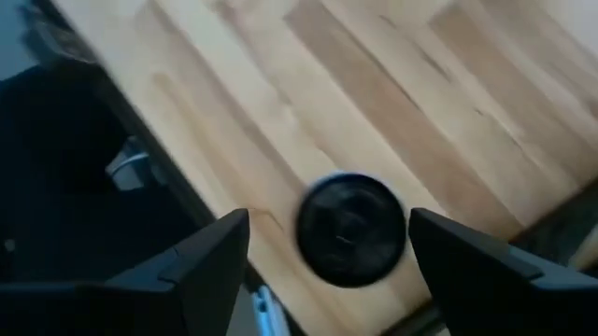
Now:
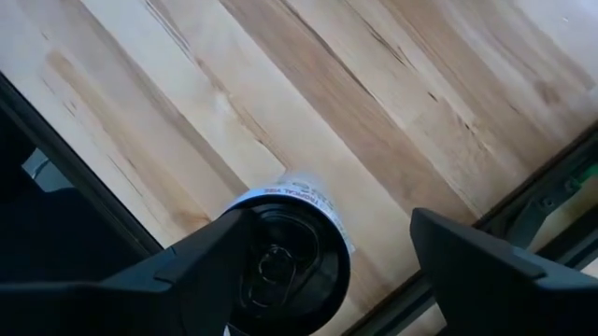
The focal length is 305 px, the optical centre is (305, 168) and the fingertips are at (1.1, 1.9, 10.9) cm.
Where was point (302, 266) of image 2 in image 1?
[366, 233]
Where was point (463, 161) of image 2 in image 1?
[508, 171]
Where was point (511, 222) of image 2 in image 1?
[558, 230]
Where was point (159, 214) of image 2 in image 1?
[230, 208]
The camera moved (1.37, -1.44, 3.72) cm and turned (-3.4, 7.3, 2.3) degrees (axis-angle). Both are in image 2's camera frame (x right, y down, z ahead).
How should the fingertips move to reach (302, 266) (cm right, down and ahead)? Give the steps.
In image 1: (366, 233)
Lens distortion: small
Corrected for the turn = (366, 233) rotated by (3.4, -7.3, -2.3) degrees = (328, 212)
Disparity in y = 212 - 266 = -54 px
Pixels from centre = 212 - 168 = 44 px
Depth = (focal length * move down - pixels from centre * move ahead) / disparity = (305 * (-1.44) - 44 * 3.72) / (-54) = (-439.2 - 163.68) / (-54) = -602.88 / (-54) = 11.2 cm
Right of the camera = (x - centre x) * depth / focal length = (302 - 305) * 11.2 / 305 = -0.1 cm
Down from the camera = (y - centre y) * depth / focal length = (266 - 168) * 11.2 / 305 = 3.6 cm
Offset = (right, down, depth) - fingertips = (-0.1, 3.6, 11.2) - (1.1, 1.9, 10.9) = (-1.2, 1.7, 0.3) cm
Between the fingers? maybe
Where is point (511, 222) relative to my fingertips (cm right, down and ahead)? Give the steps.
In image 1: (558, 230)
Lens distortion: small
Corrected for the turn = (558, 230) rotated by (3.4, -7.3, -2.3) degrees = (498, 198)
Disparity in y = 198 - 222 = -24 px
Pixels from centre = 198 - 168 = 30 px
Depth = (focal length * move down - pixels from centre * move ahead) / disparity = (305 * (-1.44) - 30 * 3.72) / (-24) = (-439.2 - 111.6) / (-24) = -550.8 / (-24) = 22.9 cm
Right of the camera: about 15.6 cm
Down from the camera: about 4.1 cm
Offset = (right, down, depth) - fingertips = (15.6, 4.1, 22.9) - (1.1, 1.9, 10.9) = (14.5, 2.2, 12.0) cm
Between the fingers? no
